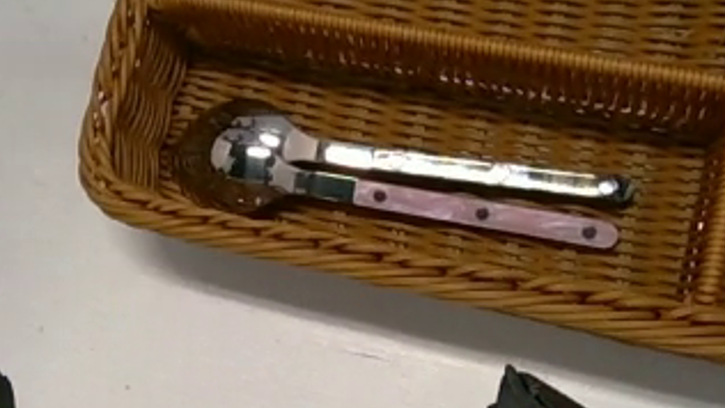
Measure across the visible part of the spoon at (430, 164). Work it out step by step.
True size ≈ 17.9 cm
Edges: (236, 124), (622, 204)
Size in the image = √((622 - 236)² + (204 - 124)²) = 394 px
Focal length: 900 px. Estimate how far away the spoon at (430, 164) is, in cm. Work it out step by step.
Distance = focal length · true size / size in the image = 900 · 17.9 / 394 = 40.9 cm
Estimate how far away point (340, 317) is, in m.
0.419
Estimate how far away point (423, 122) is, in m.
0.417
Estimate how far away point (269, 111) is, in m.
0.428
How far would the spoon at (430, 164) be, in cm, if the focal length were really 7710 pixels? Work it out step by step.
Distance = focal length · true size / size in the image = 7710 · 17.9 / 394 = 350.3 cm
